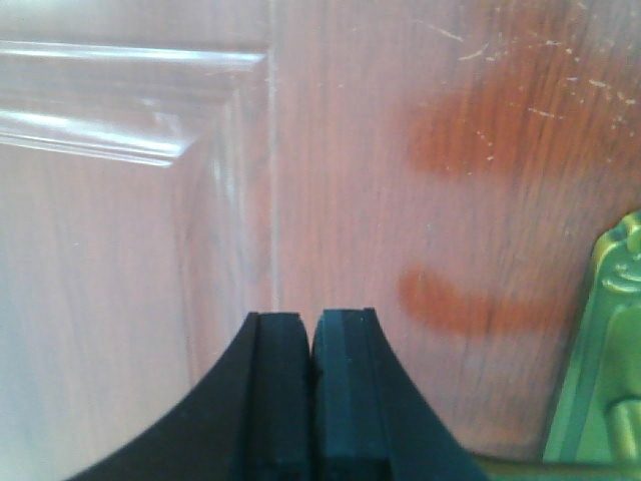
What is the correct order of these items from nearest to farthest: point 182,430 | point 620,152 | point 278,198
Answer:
point 182,430
point 620,152
point 278,198

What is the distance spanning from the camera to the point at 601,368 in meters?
0.165

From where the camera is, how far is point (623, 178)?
144 mm

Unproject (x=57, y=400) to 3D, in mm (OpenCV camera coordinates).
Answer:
(-137, 100, 274)

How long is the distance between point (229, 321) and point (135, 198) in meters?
0.066

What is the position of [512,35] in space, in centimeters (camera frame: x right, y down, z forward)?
(5.4, -4.9, 13.4)

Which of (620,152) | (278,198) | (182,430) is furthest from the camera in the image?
(278,198)

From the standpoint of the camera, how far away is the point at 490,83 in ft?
0.475

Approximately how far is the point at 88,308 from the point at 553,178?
8.00 inches

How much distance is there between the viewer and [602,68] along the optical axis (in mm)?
133

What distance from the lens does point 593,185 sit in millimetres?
150

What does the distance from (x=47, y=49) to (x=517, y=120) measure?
0.157 m

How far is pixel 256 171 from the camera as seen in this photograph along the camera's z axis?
0.174 metres

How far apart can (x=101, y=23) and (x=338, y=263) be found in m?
0.114

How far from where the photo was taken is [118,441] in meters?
0.277

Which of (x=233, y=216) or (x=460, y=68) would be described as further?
(x=233, y=216)

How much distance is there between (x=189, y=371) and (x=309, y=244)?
106 millimetres

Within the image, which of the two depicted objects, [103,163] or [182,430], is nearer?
[182,430]

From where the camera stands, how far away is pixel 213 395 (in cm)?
7.8

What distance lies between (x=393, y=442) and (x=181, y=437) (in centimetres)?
2.9

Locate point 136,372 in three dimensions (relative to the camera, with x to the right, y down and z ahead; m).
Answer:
(-0.086, 0.077, 0.249)

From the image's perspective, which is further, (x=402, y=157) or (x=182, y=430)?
(x=402, y=157)

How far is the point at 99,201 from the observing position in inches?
7.96
